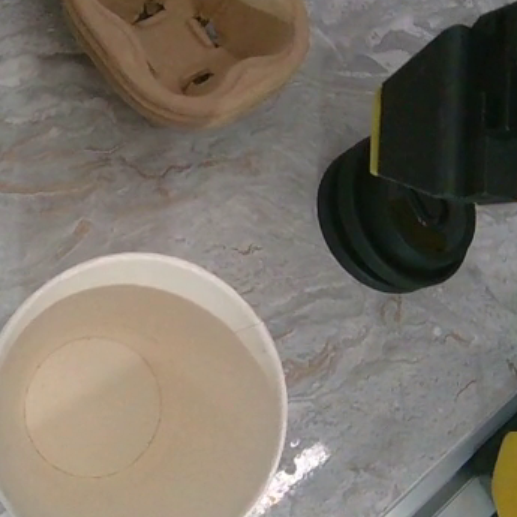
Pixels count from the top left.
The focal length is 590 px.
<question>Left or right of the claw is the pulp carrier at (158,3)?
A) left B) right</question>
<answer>A)</answer>
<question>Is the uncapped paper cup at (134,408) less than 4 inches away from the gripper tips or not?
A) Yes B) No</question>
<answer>B)</answer>
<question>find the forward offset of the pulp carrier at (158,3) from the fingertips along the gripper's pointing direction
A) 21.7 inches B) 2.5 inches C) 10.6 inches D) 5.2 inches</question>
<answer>C)</answer>
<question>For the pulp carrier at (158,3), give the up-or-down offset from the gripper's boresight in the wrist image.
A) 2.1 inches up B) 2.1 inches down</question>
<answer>A)</answer>
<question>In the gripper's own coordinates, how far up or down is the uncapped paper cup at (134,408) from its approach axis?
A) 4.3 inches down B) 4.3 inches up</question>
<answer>A)</answer>
